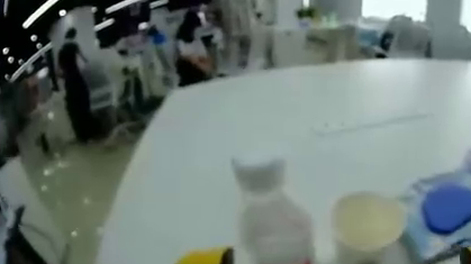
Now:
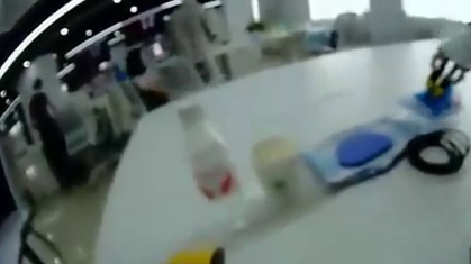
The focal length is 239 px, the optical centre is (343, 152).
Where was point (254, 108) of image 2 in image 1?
[310, 114]
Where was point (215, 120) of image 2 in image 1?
[260, 120]
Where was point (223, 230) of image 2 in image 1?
out of view
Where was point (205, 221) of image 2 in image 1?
out of view
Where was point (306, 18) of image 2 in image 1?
[358, 13]
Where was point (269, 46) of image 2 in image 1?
[316, 34]
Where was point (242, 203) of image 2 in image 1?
out of view
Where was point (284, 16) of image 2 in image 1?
[336, 7]
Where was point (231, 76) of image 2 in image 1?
[274, 61]
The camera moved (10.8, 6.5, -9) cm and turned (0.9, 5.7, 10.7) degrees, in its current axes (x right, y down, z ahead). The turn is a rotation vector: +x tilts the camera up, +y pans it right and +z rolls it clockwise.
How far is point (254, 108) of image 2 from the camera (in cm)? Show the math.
In image 1: (310, 114)
Lens distortion: too large to triangulate
Depth by eye ≈ 65.6 cm
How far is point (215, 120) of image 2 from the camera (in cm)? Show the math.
In image 1: (260, 120)
Lens distortion: too large to triangulate
Depth by eye ≈ 61.4 cm
